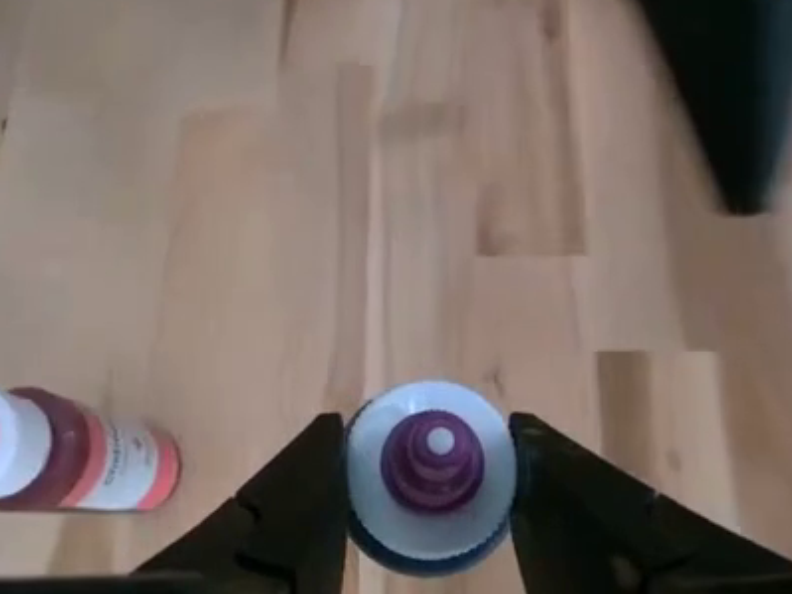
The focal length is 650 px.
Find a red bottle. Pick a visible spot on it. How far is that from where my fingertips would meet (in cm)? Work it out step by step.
Where the fingertips would meet: at (432, 439), depth ≈ 10.9 cm
Red bottle: at (16, 447), depth ≈ 16.1 cm
Forward = object depth - fingertip depth = 16.1 - 10.9 = 5.2 cm
Right of the fingertips ≈ -10.0 cm
Down from the fingertips ≈ 1.1 cm
Distance = √(forward² + right² + down²) = √(5.2² + (-10.0)² + 1.1²) = 11.3 cm
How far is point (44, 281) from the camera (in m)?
0.28
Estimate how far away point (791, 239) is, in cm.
24.8
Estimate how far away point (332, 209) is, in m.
0.28
